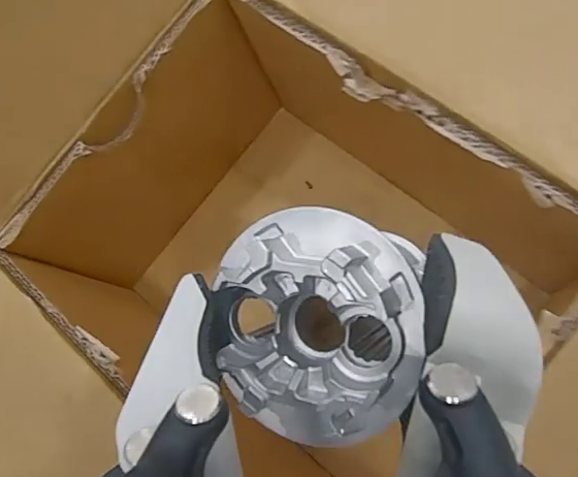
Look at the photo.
the surface at (469, 118) vs the surface at (9, 170), which is further away
[1] the surface at (9, 170)
[2] the surface at (469, 118)
Answer:
[1]
Which would the camera see as farther away: the surface at (260, 386) or the surface at (49, 213)?
[1] the surface at (260, 386)
[2] the surface at (49, 213)
Answer:
[2]
The surface at (169, 113) vs the surface at (498, 325): is the first one farther from the camera?
[1] No
[2] Yes
Answer:
[2]
How far off is the surface at (298, 46) from whoever took this picture?
[1] 0.870m
[2] 0.526m
[3] 1.439m
[4] 0.318m
Answer:
[4]
Estimate how far the surface at (498, 325) lies from the surface at (260, 386) in the physical scene.
[1] 0.035m
[2] 0.060m
Answer:
[2]
